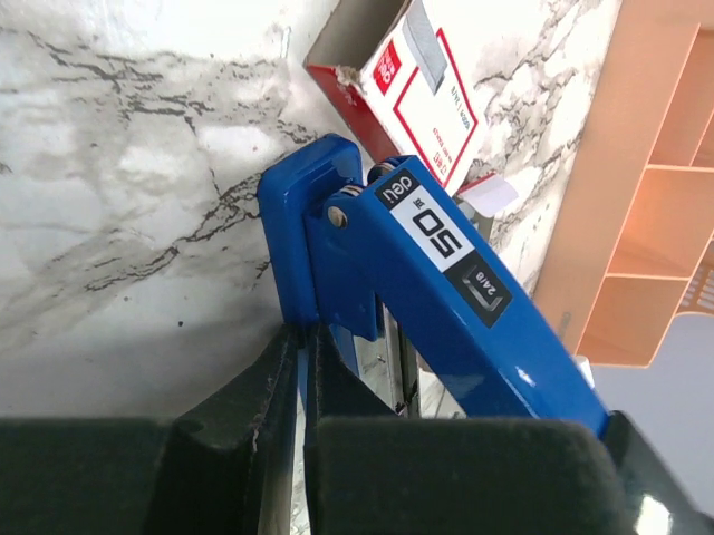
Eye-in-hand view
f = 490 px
Q: how far sideways is the box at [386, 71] from the tool tip
A: 0.9 inches right.
Q: How far ahead, along the approach direction, is the box from the gripper fingers?
A: 1.2 inches.
